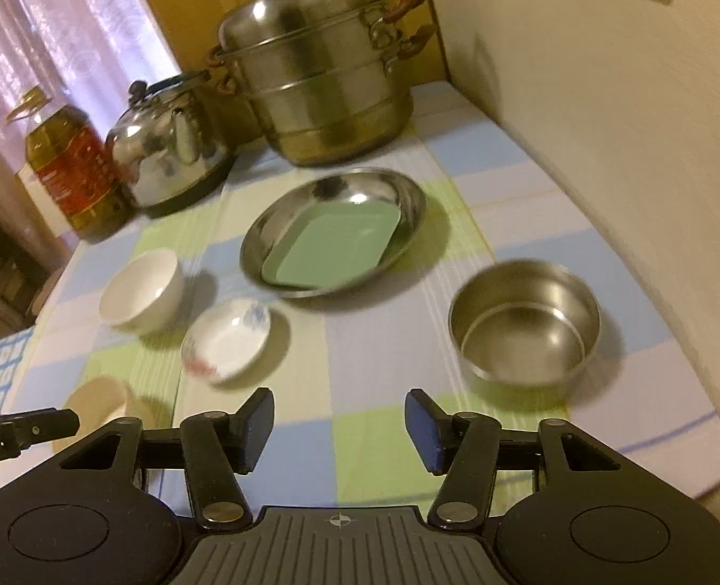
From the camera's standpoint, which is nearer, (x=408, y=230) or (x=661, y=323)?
(x=661, y=323)

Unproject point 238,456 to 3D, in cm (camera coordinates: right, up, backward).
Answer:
(-3.0, -4.0, -8.9)

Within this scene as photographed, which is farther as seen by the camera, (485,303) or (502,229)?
(502,229)

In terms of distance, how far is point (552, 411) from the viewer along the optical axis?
0.261m

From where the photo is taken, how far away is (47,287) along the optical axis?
185.1cm

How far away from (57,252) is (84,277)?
1.811m

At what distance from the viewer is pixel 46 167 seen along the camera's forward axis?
1.833 ft

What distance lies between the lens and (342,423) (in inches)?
12.08

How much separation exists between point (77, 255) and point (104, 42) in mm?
1189

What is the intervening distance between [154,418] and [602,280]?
0.466m

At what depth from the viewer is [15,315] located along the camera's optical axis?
5.510 ft

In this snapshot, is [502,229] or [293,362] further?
[502,229]

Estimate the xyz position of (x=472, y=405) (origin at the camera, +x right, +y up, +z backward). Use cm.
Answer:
(8.6, -8.5, -28.6)

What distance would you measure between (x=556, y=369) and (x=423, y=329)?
0.400 ft

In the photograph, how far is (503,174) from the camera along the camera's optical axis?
1.555 ft

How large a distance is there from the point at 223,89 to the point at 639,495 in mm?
752

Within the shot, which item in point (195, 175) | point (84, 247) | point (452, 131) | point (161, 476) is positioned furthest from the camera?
point (84, 247)

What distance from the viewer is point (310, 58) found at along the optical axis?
18.54 inches

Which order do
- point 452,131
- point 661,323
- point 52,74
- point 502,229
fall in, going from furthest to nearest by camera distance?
point 52,74 → point 452,131 → point 502,229 → point 661,323

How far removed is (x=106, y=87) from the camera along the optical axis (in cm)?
133.8

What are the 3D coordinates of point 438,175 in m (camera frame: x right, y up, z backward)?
(0.105, 0.156, -0.509)

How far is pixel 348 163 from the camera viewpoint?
594mm

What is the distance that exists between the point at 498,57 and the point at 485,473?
579 millimetres
